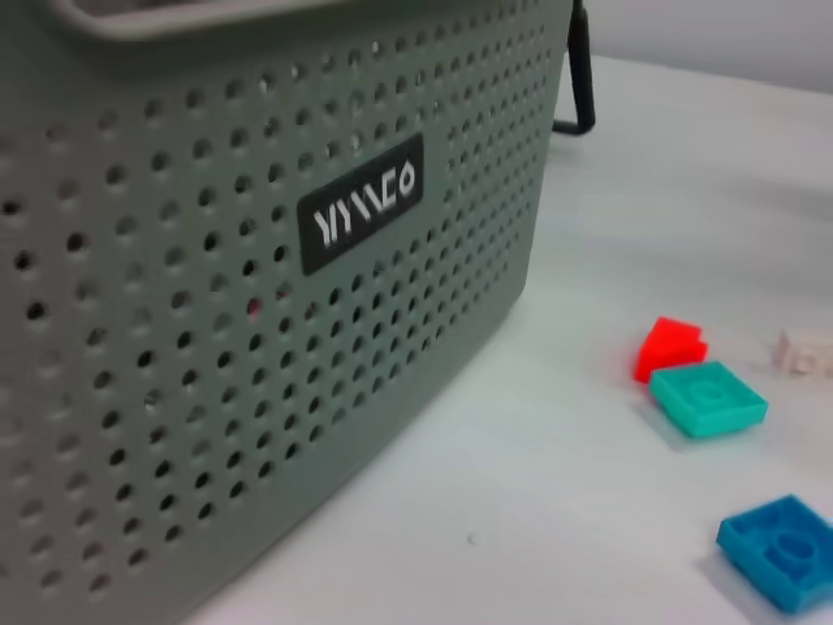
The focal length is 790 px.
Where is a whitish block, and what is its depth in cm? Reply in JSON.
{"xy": [806, 352], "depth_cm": 34.1}
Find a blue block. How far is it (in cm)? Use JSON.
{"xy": [781, 546], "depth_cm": 24.4}
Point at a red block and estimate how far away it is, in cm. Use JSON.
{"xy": [669, 344], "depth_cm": 33.4}
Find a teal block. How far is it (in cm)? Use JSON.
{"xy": [707, 397], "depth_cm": 30.8}
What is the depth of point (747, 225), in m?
0.486
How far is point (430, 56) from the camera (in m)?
0.223
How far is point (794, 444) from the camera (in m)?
0.304
